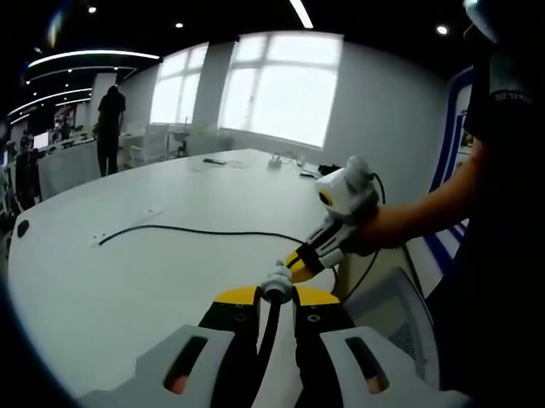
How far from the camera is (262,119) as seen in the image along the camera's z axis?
98.73 inches

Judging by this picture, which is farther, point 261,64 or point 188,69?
point 188,69

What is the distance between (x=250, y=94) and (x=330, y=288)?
2884 mm

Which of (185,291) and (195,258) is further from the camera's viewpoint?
(195,258)

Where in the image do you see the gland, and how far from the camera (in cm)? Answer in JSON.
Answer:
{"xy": [277, 283], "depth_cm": 11.3}

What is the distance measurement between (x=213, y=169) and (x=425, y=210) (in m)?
1.094

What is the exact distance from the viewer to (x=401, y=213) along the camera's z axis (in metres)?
0.211

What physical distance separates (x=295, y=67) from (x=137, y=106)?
468.0 cm

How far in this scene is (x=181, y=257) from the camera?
38.1 cm

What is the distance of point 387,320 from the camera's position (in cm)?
21.1

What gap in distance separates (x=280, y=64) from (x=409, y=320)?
9.904ft

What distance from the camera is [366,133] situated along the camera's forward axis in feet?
6.493

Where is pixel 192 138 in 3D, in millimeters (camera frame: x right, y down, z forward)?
(-760, -623, 1435)

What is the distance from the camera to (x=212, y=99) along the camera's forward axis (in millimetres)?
2669

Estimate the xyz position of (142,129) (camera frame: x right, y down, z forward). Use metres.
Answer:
(-2.488, -1.440, 2.471)

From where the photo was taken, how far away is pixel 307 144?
236.6 cm

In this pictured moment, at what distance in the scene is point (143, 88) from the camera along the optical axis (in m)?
3.253

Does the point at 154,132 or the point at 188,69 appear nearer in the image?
the point at 154,132
